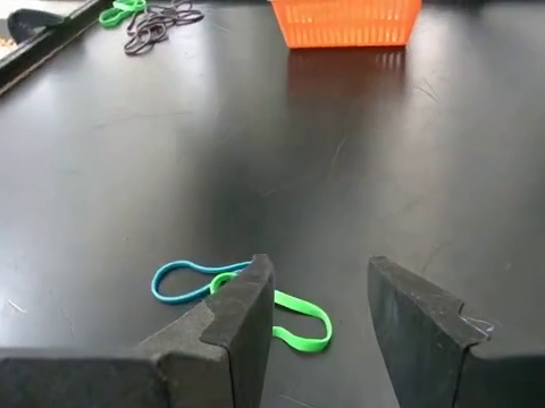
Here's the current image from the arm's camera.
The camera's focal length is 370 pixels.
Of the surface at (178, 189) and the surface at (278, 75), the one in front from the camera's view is the surface at (178, 189).
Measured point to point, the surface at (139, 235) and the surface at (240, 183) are eight centimetres apart.
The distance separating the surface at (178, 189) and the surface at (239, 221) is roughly six centimetres.
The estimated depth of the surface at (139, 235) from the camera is twenty-five centimetres.
